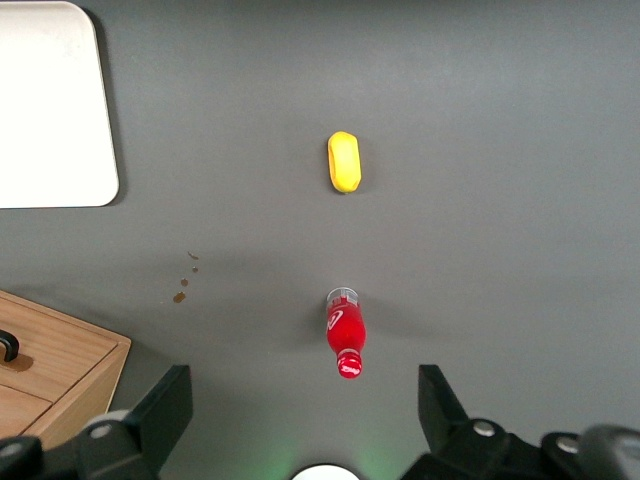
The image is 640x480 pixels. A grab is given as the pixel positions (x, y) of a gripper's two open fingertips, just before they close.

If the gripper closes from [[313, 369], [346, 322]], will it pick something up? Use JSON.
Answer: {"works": false, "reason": "slips"}

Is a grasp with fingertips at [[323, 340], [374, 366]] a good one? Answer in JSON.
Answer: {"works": true}

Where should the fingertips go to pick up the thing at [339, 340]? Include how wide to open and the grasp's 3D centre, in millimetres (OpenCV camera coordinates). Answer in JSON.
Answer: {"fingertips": [[327, 353], [367, 347]], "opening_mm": 48, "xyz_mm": [27, 132, 461]}

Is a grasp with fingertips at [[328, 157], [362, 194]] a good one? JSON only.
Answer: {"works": false, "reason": "slips"}

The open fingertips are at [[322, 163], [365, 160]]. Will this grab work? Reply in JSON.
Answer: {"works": true}

